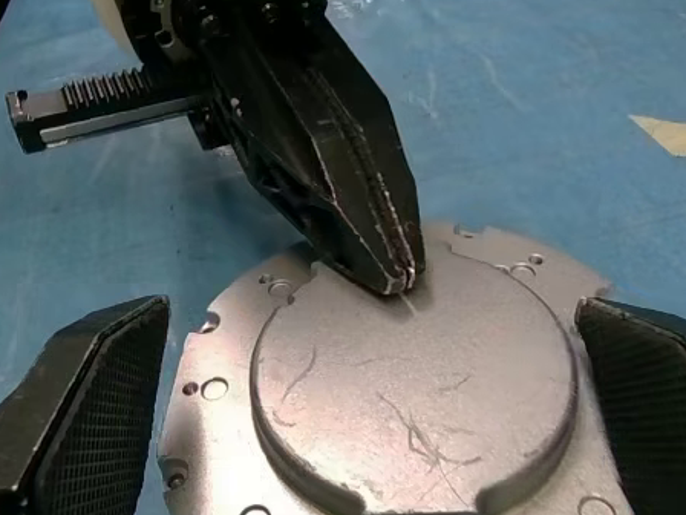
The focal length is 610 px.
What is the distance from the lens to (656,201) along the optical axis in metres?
0.206

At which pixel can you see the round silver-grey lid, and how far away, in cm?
(409, 405), 9.5 cm

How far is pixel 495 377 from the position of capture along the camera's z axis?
0.095m

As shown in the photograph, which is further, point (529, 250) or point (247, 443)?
point (529, 250)

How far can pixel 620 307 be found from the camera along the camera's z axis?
0.313ft

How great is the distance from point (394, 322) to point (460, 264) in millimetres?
16

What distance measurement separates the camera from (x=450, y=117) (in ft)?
0.806

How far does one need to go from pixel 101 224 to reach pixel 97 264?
20 millimetres

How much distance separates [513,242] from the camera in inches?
4.64

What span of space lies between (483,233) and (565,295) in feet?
0.062

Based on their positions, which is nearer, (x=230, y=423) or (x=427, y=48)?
(x=230, y=423)

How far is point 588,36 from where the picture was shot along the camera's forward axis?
291 mm

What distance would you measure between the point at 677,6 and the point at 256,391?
0.314m

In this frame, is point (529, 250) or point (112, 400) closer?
point (112, 400)

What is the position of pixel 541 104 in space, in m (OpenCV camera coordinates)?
(0.080, -0.062, 0.250)

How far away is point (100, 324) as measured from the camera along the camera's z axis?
3.11 inches

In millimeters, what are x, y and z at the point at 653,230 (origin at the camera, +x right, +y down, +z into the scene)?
(97, -8, 196)

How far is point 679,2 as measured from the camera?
12.28 inches
